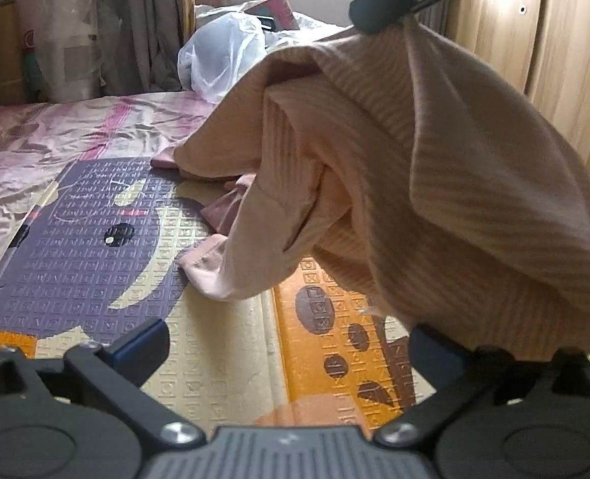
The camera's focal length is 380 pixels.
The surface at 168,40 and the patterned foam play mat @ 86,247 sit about 1281 millimeters from each other.
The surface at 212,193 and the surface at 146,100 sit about 744 millimeters from each other.
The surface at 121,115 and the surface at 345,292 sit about 918 millimeters from each other.
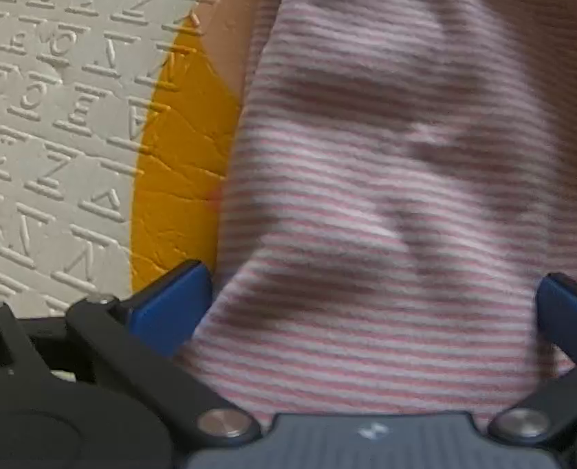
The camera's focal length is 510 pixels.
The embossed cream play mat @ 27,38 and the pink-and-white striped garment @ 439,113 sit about 171 millimeters from each other.
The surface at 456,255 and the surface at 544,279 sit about 25 millimeters from each other.
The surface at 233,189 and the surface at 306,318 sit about 40 millimeters from each other.
